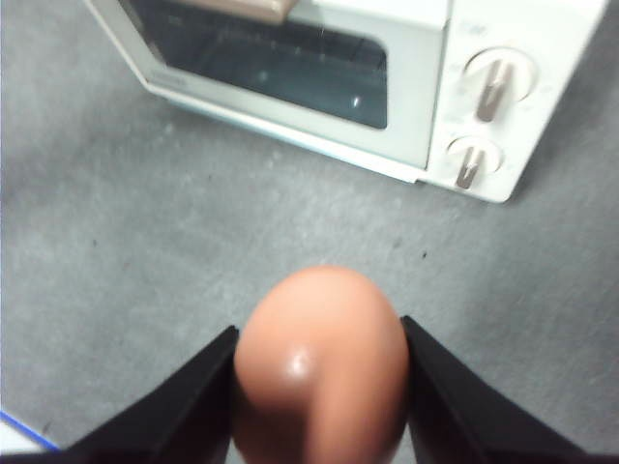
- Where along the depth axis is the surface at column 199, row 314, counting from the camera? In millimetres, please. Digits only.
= 367
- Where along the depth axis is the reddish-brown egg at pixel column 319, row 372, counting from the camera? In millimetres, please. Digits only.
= 85
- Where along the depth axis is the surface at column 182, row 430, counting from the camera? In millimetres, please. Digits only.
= 77
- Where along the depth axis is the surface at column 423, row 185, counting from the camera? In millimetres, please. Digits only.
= 388
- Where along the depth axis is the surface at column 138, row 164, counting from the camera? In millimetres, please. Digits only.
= 445
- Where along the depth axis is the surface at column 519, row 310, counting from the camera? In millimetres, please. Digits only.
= 330
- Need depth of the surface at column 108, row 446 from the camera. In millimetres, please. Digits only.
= 68
